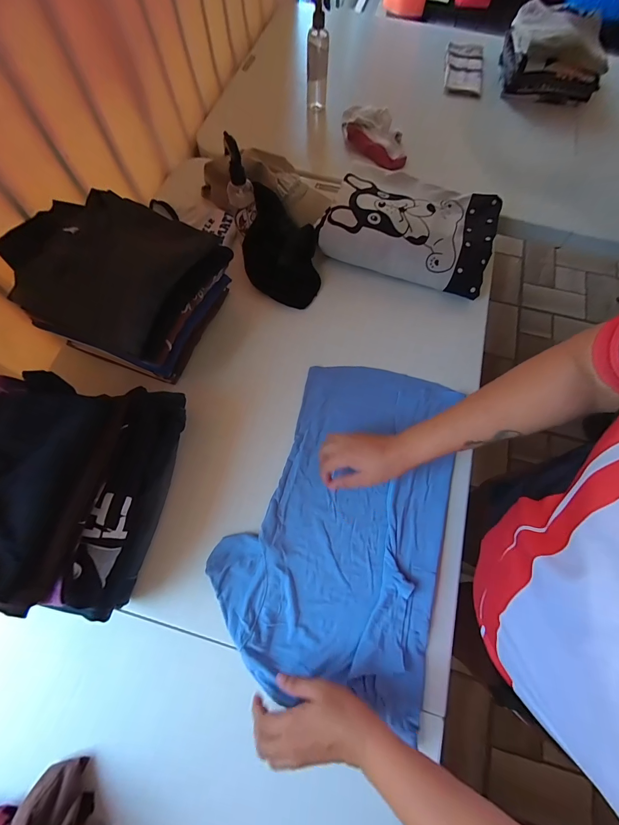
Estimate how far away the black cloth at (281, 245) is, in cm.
64.5
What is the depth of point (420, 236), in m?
0.606
